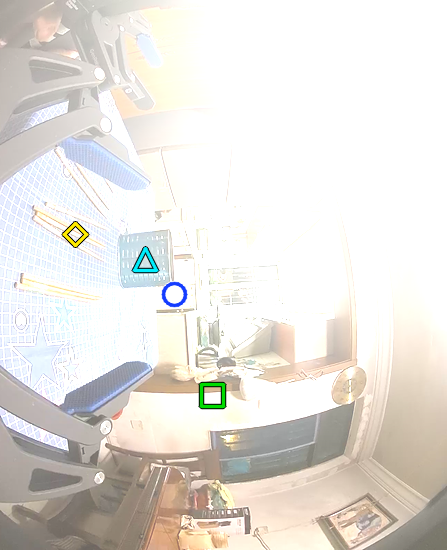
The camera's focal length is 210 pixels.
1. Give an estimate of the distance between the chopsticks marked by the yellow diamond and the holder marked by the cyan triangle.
Straight line: 0.23 m.
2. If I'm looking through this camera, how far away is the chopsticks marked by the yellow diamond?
It's about 0.31 m away.
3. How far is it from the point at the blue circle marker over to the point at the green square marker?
Just about 1.98 m.
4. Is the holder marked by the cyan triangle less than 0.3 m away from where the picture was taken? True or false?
false
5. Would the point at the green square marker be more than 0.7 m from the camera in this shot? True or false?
true
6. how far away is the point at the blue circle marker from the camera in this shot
It's roughly 3.14 m from the lens.
